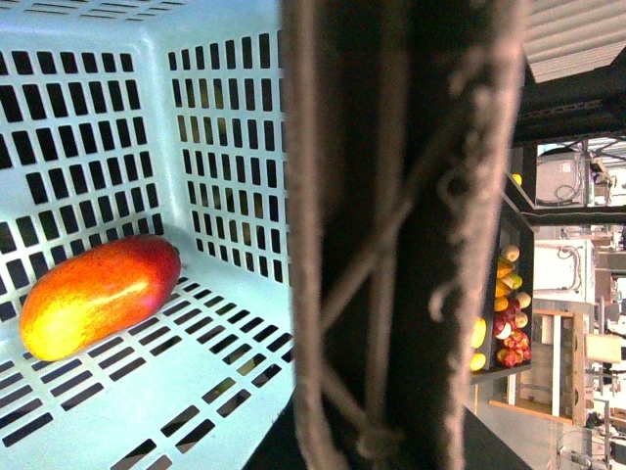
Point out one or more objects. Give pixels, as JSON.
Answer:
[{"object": "mango", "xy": [97, 295]}, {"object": "basket", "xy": [225, 148]}]

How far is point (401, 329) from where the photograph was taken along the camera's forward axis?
6.0 centimetres

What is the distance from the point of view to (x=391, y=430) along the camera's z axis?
57 mm

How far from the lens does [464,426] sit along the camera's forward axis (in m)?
0.06

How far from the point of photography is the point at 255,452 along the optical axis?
5.6 centimetres

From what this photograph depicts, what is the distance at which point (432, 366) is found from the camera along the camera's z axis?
0.06 metres
